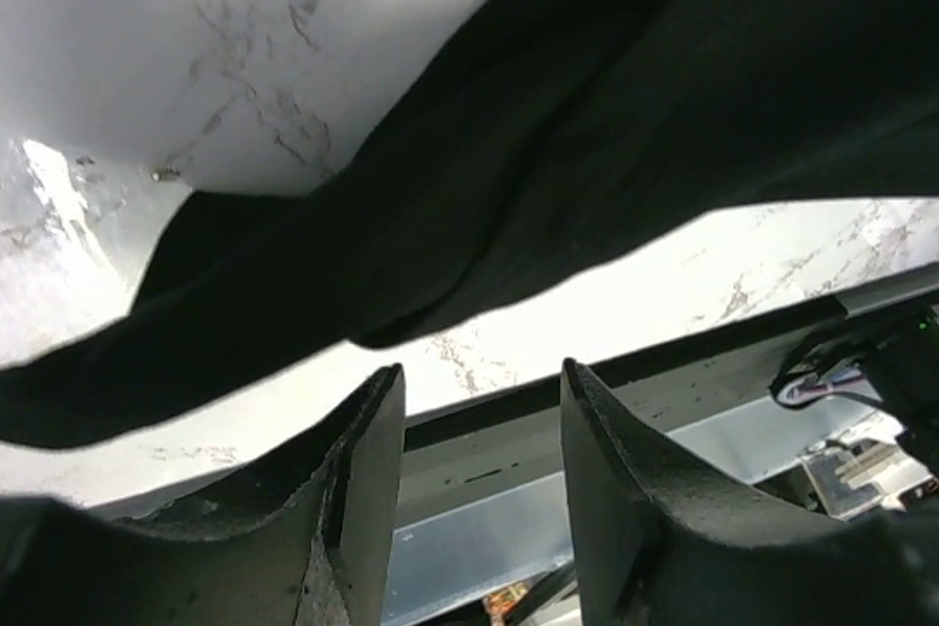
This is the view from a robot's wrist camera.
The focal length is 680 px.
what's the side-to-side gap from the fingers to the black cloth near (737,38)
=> Right: 2.2 inches
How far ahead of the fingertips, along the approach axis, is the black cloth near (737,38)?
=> 2.2 inches
